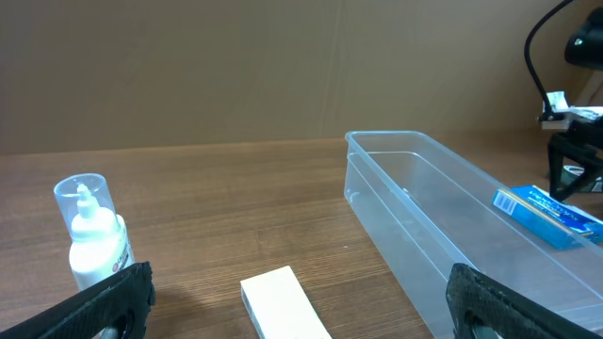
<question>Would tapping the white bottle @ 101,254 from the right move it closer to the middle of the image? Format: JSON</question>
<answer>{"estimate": "no"}</answer>
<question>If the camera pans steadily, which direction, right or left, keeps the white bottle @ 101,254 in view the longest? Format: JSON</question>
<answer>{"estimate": "left"}</answer>
